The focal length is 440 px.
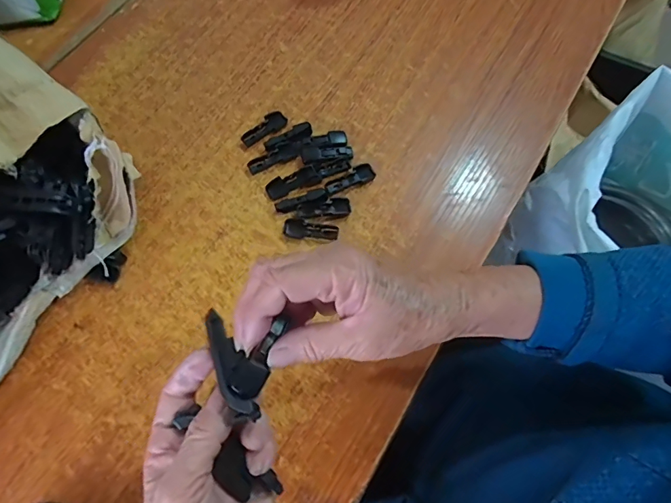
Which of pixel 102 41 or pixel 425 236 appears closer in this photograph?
pixel 425 236

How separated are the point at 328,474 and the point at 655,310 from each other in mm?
257

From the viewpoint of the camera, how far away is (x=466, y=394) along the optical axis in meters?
0.406

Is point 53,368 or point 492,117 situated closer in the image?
point 53,368

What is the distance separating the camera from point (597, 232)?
41.9 centimetres

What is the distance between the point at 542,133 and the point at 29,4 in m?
0.568

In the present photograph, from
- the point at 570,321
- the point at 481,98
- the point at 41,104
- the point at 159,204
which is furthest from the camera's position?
the point at 481,98

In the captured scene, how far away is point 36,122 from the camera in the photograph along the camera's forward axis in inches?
14.11

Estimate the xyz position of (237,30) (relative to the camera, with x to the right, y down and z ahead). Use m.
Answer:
(-0.112, -0.252, 0.502)

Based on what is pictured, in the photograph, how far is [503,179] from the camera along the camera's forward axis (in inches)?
17.32

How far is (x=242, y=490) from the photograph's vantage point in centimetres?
26.2

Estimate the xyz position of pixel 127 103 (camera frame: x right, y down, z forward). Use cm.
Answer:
(-22.1, -15.7, 46.6)

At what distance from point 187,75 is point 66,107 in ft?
0.492

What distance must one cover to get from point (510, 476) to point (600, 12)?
52.3 centimetres

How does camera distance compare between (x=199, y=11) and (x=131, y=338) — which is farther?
(x=199, y=11)

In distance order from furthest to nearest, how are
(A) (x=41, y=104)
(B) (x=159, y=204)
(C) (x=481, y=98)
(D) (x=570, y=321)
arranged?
(C) (x=481, y=98) > (B) (x=159, y=204) > (A) (x=41, y=104) > (D) (x=570, y=321)

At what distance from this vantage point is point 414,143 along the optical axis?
45.6 cm

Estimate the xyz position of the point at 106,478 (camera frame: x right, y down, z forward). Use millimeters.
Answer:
(-178, 176, 340)

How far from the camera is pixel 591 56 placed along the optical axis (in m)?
0.493

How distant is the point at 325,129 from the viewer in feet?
1.505

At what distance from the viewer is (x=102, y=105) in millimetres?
466

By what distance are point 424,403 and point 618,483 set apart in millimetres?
189

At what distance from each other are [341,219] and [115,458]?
10.81 inches
